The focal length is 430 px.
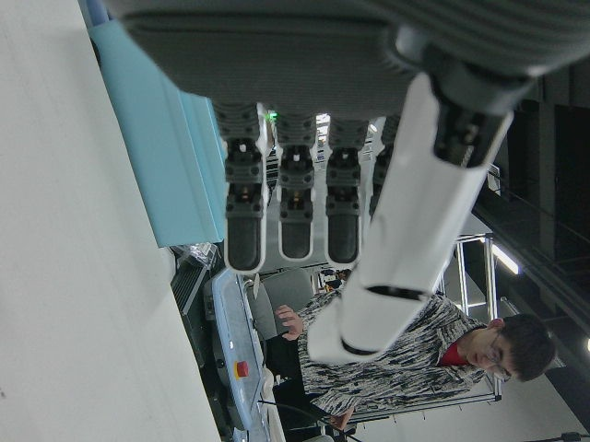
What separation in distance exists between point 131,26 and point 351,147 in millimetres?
121

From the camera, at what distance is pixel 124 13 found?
7.2 cm

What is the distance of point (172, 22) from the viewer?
0.238ft

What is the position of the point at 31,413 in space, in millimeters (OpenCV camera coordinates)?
(-204, 151, 327)

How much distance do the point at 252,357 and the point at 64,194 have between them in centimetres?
64.8

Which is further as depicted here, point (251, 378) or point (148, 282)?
point (251, 378)

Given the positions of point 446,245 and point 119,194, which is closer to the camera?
point 446,245

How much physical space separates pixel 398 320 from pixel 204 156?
519mm

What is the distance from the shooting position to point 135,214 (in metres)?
0.558

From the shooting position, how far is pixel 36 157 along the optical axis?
1.270 ft

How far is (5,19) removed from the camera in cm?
37.8

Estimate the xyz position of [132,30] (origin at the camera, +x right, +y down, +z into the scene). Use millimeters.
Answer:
(-29, -33, 75)

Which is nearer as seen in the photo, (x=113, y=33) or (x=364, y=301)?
(x=364, y=301)

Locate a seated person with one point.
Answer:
(414, 359)

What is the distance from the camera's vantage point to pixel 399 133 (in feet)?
0.262

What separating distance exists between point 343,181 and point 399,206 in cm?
11.3

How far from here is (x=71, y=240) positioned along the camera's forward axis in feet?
1.361

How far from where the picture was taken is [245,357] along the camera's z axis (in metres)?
0.899
